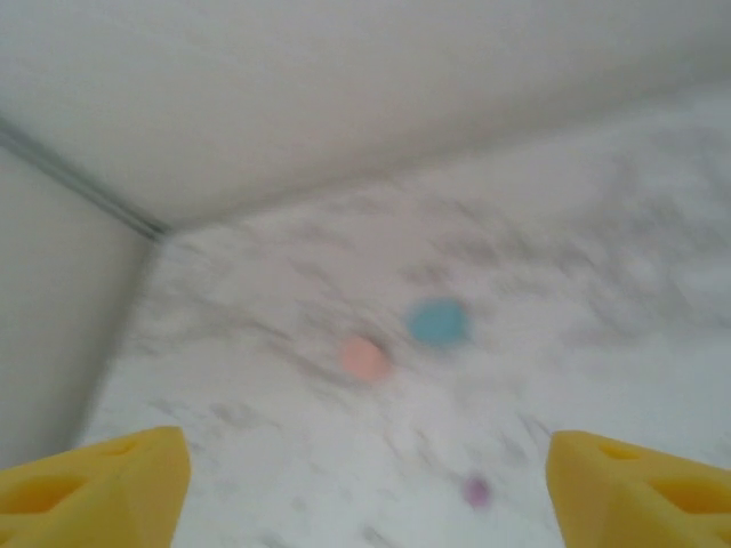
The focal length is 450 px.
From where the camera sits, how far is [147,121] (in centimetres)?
66.2

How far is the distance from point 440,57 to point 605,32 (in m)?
0.17

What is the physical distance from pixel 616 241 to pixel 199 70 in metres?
0.52

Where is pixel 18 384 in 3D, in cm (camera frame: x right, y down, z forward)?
(-55.0, 16.9, 70.8)

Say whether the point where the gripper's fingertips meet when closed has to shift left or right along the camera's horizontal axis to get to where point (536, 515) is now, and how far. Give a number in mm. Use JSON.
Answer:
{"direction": "right", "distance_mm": 135}

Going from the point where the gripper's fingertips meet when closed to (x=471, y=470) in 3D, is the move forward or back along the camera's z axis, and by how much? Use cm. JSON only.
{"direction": "forward", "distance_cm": 30.2}

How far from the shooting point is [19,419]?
70.3 cm

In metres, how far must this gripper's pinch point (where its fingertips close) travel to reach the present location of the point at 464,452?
0.35

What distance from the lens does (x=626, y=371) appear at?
14.58 inches

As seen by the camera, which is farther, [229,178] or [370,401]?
[229,178]

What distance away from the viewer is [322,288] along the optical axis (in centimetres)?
59.7

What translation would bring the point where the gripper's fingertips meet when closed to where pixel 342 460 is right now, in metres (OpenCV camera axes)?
(-0.025, 0.153, 0.369)

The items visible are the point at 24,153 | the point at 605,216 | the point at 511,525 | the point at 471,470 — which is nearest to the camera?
the point at 511,525

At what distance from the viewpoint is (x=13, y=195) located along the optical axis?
0.73m

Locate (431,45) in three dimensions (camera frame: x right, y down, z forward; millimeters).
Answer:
(72, -255, 492)

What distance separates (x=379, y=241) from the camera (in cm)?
58.5

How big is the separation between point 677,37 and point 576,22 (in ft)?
0.34

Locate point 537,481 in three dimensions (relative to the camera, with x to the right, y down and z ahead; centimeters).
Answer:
(14.0, 16.6, 36.5)

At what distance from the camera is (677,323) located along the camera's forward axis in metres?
0.37

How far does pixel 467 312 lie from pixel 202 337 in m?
0.41

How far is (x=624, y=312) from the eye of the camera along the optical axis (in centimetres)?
39.3

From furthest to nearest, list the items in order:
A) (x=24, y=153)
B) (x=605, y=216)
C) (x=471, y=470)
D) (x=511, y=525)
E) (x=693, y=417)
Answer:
(x=24, y=153), (x=605, y=216), (x=471, y=470), (x=511, y=525), (x=693, y=417)

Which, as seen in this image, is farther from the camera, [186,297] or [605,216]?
[186,297]

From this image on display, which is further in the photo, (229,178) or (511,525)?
(229,178)

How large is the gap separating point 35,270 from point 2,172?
162mm

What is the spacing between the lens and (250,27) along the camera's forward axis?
0.50 meters

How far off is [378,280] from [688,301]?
31.2 cm
